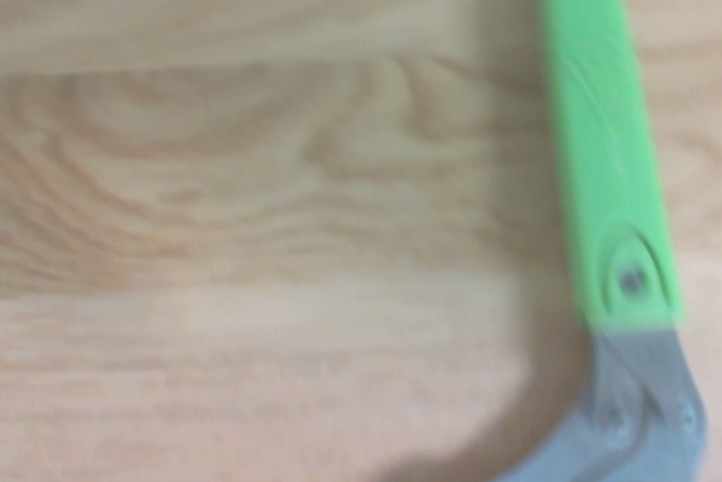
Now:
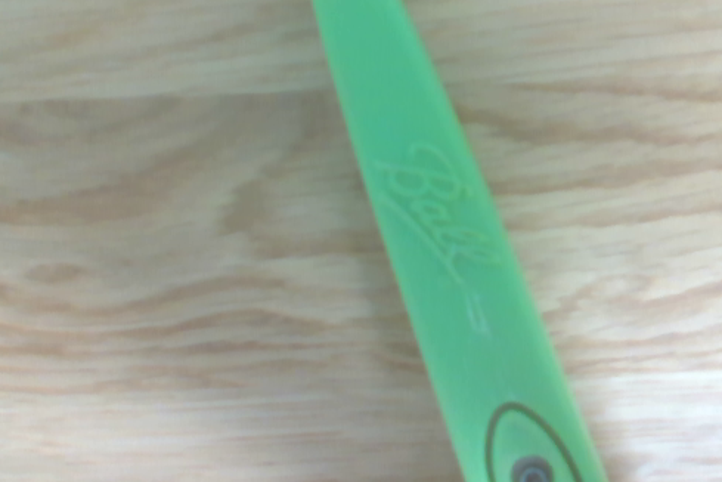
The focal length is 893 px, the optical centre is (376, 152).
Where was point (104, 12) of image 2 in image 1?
[211, 2]
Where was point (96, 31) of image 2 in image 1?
[206, 16]
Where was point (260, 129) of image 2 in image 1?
[330, 87]
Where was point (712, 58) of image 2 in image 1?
[661, 30]
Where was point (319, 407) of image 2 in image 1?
[380, 291]
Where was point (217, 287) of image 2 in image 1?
[301, 204]
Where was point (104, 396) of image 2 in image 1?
[219, 287]
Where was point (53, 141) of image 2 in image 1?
[176, 98]
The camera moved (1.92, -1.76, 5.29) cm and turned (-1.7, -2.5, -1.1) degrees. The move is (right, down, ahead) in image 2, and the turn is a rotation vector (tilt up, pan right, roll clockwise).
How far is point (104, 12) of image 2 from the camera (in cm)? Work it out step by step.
Same point in image 1: (211, 2)
Lens distortion: small
Without the rotation = (211, 2) rotated by (1.7, 2.5, 1.1) degrees = (253, -27)
Disparity in x = 253 − 104 = 149 px
Pixels from centre = 253 − 376 = -123 px
Depth = (focal length × move right − pixels from centre × move ahead) ÷ disparity = (893 × 1.92 − (-123) × 5.29) ÷ 149 = (1714.56 − (-650.67)) ÷ 149 = 2365.23 ÷ 149 = 15.9 cm
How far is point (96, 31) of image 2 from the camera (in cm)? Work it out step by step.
Same point in image 1: (206, 16)
Lens distortion: small
Without the rotation = (206, 16) rotated by (1.7, 2.5, 1.1) degrees = (248, -13)
Disparity in x = 248 − 96 = 152 px
Pixels from centre = 248 − 376 = -128 px
Depth = (focal length × move right − pixels from centre × move ahead) ÷ disparity = (893 × 1.92 − (-128) × 5.29) ÷ 152 = (1714.56 − (-677.12)) ÷ 152 = 2391.68 ÷ 152 = 15.7 cm
